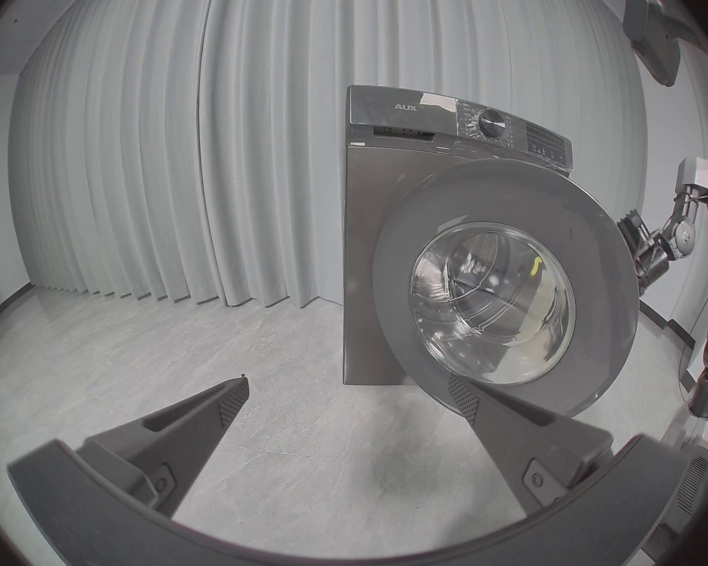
The spot at (364,452) and the spot at (209,140): which one is nearer to the camera? Tell me briefly.
Answer:
Looks like the spot at (364,452).
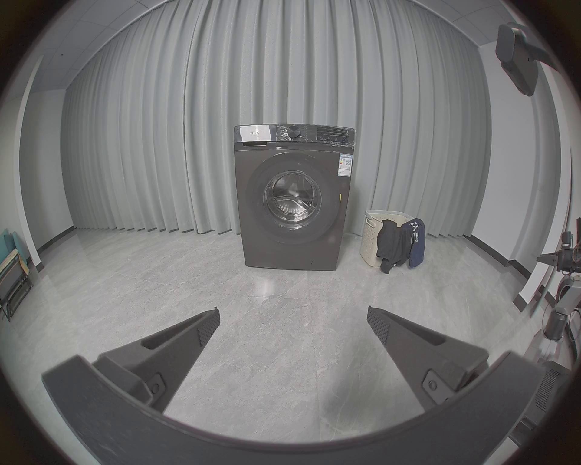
The spot at (294,238) and the spot at (194,214): which one is nearer to the camera? Tell me briefly.
Answer:
Looks like the spot at (294,238).
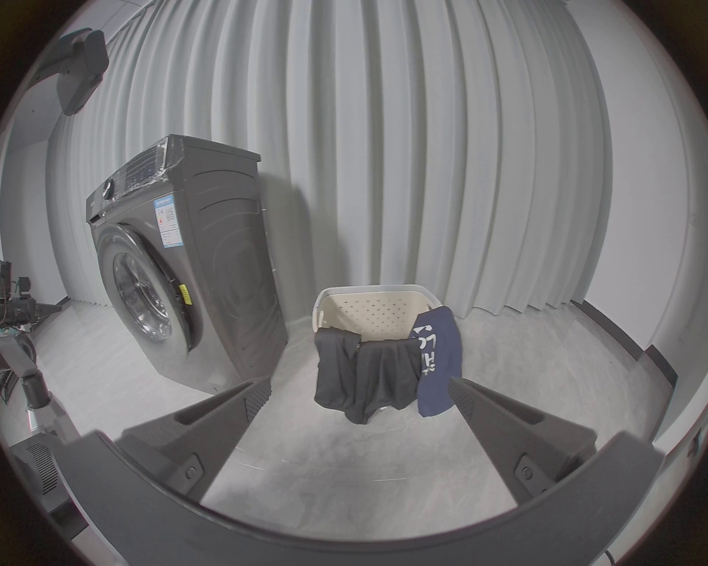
The spot at (450,219) and the spot at (525,286): which one is nearer to the camera? Tell me briefly.
Answer:
Looks like the spot at (450,219).
